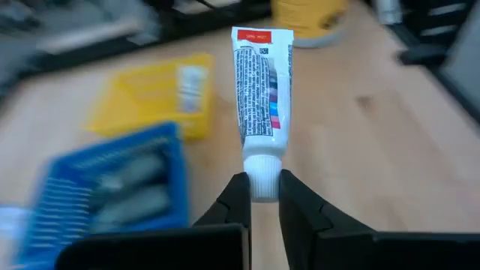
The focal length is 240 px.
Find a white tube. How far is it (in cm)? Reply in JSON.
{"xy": [262, 45], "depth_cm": 13.3}
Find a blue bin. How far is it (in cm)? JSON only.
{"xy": [61, 220], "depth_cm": 24.7}
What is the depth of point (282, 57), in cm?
13.1
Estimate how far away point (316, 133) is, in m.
0.281
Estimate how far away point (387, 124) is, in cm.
26.6
